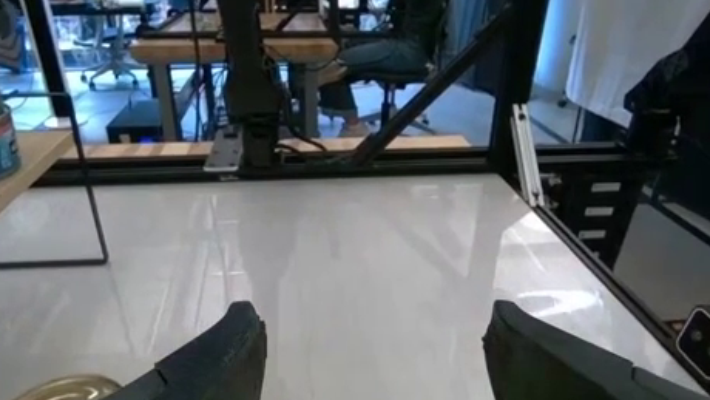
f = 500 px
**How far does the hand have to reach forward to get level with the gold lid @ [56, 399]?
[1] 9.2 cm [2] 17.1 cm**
2

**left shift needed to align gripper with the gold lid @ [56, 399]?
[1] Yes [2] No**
1

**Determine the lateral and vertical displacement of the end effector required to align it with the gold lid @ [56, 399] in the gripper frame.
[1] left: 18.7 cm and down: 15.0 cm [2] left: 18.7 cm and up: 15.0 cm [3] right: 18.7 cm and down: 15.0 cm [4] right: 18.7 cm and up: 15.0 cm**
1

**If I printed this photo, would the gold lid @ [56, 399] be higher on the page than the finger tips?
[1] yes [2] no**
2

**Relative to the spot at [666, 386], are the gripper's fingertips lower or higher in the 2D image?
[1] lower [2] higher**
2

